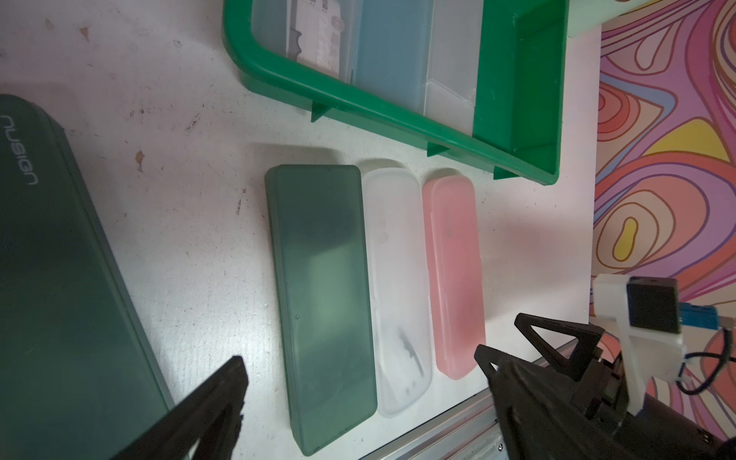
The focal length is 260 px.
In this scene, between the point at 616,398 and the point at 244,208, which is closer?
the point at 244,208

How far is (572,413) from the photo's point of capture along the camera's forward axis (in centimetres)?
6.6

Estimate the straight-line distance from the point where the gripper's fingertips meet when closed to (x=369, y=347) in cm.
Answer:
12.4

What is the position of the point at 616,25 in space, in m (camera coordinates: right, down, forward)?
(0.585, -0.444, 0.606)

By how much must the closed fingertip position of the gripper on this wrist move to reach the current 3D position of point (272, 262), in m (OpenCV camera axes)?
(-0.071, -0.025, 0.094)

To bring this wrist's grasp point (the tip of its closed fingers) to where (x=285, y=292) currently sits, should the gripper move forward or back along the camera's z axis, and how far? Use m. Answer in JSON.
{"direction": "forward", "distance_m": 0.078}

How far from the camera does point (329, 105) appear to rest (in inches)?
6.18

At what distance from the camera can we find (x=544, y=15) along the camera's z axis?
1.111ft

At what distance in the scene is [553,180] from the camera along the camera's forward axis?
31.3 centimetres

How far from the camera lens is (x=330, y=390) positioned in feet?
0.63

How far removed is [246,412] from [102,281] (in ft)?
0.40

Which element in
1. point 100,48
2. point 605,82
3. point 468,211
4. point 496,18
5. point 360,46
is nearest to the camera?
point 100,48

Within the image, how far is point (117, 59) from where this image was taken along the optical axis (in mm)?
140

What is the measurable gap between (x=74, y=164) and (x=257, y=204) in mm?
88

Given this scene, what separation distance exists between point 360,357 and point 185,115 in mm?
200

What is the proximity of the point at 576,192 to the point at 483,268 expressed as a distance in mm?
341

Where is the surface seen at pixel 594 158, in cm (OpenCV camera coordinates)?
(50.4, -14.2, 57.5)

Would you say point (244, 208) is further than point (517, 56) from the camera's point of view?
No

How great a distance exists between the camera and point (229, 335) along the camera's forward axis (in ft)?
0.57

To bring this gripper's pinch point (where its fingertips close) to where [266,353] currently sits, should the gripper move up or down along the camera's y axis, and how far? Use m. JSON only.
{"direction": "down", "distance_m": 0.037}

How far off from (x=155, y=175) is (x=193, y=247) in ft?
0.15

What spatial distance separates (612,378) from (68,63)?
1.370 feet

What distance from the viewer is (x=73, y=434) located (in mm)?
122

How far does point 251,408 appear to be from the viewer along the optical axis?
7.25 inches

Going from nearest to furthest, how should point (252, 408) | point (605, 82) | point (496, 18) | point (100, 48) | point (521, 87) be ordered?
point (100, 48) < point (252, 408) < point (496, 18) < point (521, 87) < point (605, 82)

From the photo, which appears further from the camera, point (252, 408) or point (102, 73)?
point (252, 408)

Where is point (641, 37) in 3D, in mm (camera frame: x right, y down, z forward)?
(606, -393, 571)
